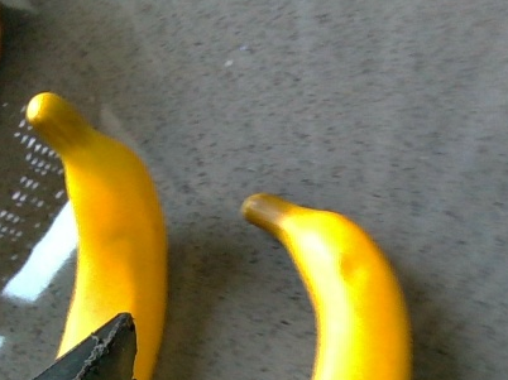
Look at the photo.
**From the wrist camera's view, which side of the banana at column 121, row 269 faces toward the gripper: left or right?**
right

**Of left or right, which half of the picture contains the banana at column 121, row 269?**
left

